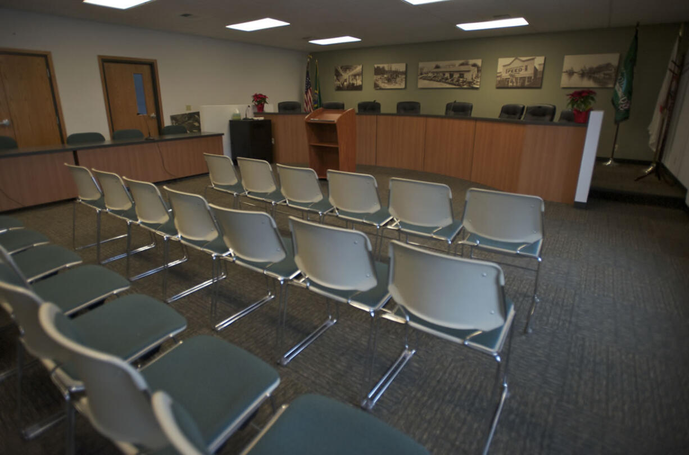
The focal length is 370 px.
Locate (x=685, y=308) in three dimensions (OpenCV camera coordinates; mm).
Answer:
(2457, 585, 2693)

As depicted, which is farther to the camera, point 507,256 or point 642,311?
point 507,256

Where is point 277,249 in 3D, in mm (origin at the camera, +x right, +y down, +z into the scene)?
(-378, 123, 2125)

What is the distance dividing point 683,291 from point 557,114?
268 inches

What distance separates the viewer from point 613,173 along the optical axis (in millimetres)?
6719

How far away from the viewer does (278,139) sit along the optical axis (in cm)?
825

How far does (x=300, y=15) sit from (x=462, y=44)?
462 cm

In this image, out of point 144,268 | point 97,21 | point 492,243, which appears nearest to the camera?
point 492,243

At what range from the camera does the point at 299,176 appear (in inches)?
133

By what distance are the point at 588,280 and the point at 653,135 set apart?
5584mm

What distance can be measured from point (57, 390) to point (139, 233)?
8.25ft

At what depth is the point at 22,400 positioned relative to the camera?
6.13 feet

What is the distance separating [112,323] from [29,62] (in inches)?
276

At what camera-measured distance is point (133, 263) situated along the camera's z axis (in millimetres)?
3430

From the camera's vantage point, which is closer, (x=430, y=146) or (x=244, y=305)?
(x=244, y=305)

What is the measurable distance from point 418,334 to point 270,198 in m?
2.09

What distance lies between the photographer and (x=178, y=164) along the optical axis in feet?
21.3

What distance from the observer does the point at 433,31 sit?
26.5 ft

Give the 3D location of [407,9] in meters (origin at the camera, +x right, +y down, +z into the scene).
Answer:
(1.01, -3.53, 6.05)

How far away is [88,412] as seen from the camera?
3.81 feet

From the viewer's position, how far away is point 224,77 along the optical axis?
9.38 meters

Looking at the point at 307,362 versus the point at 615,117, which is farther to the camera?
the point at 615,117

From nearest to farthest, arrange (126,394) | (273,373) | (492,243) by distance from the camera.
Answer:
(126,394) < (273,373) < (492,243)
